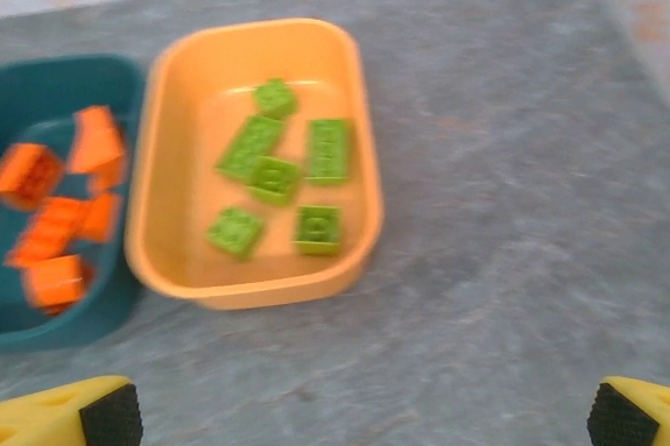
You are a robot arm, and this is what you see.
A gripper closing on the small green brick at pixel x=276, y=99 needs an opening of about 3.5 cm.
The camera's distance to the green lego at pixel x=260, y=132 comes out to 39.7 cm.
